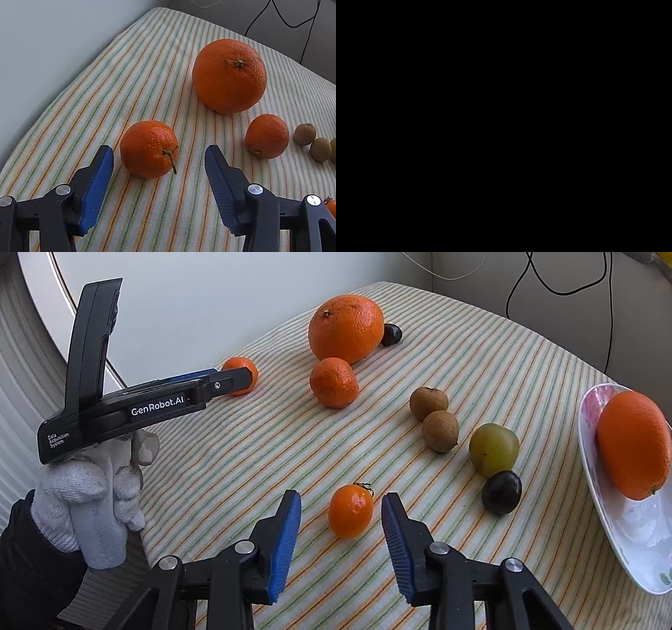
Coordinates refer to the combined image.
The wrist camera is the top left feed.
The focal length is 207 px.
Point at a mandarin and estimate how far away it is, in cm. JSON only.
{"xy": [149, 153], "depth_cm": 10.9}
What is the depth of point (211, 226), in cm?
10.9
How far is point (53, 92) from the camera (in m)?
0.168
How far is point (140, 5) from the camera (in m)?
0.304
